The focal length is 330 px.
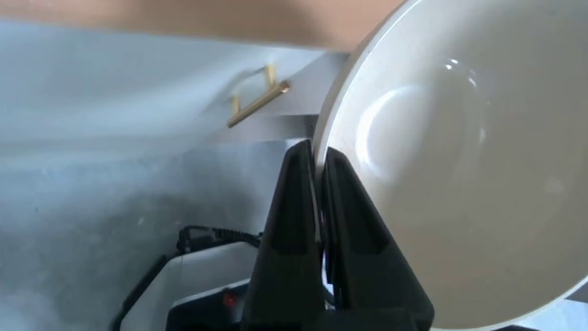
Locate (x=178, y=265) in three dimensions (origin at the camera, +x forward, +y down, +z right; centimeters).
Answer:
(66.5, 20.6, -23.7)

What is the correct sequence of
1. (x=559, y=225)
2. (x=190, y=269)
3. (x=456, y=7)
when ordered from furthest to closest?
(x=190, y=269), (x=559, y=225), (x=456, y=7)

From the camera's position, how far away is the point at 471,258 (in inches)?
7.40

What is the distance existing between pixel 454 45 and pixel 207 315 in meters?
0.70

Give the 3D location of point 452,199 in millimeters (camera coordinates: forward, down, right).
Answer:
(197, 20, 96)

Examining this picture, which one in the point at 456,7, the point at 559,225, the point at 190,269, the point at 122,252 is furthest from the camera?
the point at 122,252

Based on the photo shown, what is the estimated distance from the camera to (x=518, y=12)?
0.500 feet

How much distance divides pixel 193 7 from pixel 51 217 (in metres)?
0.80

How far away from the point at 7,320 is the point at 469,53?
996 mm

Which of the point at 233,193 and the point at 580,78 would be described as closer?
the point at 580,78

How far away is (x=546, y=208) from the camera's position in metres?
0.18

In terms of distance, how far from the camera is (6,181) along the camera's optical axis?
0.72 metres

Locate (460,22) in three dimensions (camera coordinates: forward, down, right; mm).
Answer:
(154, -67, 78)

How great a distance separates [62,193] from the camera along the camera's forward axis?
2.538 ft

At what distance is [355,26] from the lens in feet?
0.86

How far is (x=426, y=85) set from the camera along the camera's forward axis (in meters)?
0.18

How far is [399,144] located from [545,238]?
3.80 inches

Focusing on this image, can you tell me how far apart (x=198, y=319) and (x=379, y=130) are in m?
0.65

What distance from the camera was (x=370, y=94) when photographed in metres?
0.17

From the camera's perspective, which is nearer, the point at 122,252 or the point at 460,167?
the point at 460,167

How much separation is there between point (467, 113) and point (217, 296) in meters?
0.66

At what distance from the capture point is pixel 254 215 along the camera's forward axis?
1.02 meters
